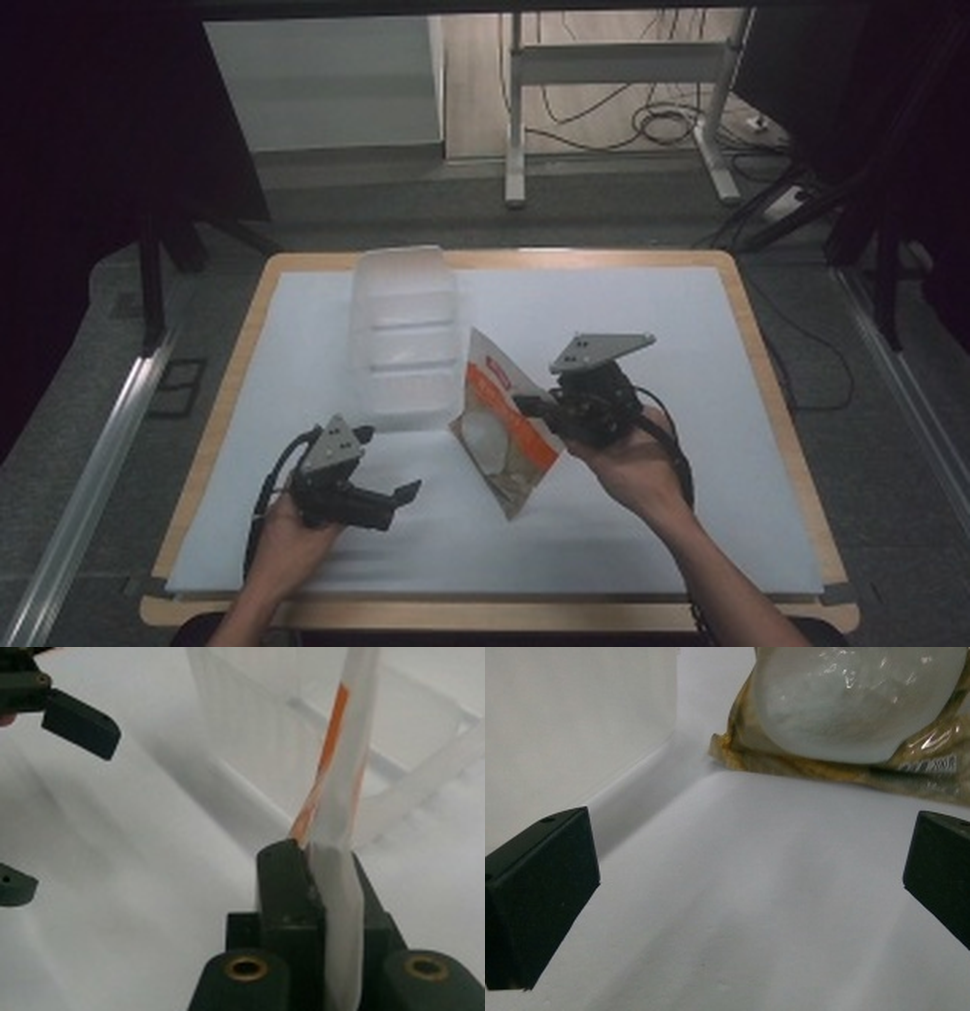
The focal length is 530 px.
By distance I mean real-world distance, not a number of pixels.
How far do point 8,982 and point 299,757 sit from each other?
18.1cm

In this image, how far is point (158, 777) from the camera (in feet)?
1.12

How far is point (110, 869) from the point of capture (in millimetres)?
299

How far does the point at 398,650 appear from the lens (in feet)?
1.25

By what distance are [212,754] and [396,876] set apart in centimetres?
14.4

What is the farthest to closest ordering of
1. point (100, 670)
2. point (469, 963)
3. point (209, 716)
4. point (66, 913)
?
point (100, 670)
point (209, 716)
point (66, 913)
point (469, 963)

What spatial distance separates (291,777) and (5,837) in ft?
0.58

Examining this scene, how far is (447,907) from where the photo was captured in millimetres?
267

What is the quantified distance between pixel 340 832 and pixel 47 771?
305 millimetres

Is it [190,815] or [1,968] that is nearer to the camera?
[1,968]

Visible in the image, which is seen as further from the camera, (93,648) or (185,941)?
(93,648)

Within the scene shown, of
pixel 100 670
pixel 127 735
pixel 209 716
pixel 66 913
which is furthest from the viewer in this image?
pixel 100 670

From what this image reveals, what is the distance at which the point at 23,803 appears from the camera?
0.34 metres

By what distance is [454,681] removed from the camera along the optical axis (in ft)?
1.18

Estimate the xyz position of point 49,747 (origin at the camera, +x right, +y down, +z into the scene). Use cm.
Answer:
(-13.1, -5.5, 36.6)

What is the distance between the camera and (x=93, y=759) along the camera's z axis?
0.36m

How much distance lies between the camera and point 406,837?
0.30m

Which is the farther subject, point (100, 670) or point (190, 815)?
point (100, 670)

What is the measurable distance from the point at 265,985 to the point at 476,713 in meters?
0.34

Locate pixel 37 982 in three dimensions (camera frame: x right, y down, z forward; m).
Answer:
(-0.101, 0.076, 0.258)

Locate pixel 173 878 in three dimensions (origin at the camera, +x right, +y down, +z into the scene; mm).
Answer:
(-38, 28, 291)

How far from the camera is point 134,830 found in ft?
1.04

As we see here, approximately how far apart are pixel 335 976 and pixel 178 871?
0.734 feet
